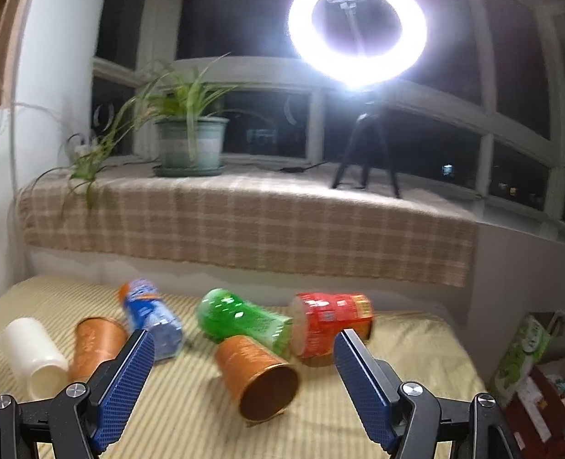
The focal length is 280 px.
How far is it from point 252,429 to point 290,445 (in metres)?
0.04

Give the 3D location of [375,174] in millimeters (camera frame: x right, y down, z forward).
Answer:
(401, -239, 1151)

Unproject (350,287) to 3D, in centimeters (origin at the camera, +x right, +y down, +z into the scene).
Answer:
(11.9, 9.8, 46.9)

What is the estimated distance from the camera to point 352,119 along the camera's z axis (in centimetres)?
112.3

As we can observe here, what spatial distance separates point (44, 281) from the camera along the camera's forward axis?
42.9 centimetres

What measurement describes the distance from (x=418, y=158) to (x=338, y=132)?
416 mm

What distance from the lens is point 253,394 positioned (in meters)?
0.26

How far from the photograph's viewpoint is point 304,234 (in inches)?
17.35

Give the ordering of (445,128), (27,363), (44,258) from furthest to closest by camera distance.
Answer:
(445,128) > (44,258) > (27,363)

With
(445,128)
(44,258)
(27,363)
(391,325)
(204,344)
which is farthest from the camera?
(445,128)

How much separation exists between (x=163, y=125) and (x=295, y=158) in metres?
0.78

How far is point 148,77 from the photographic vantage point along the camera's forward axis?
1003 mm

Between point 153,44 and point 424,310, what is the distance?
137.7cm

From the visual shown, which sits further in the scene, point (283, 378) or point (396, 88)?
point (396, 88)

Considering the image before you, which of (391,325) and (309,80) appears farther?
(309,80)

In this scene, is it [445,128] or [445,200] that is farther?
[445,128]

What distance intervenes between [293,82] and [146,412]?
1180 millimetres

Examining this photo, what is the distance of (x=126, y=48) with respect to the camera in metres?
0.89

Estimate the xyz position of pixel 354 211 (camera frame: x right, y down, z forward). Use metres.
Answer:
(0.112, -0.029, 0.431)

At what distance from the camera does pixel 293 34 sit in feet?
1.54

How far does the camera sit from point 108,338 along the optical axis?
0.25 meters

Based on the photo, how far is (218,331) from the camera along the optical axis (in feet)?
1.10

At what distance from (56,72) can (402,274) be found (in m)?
0.92
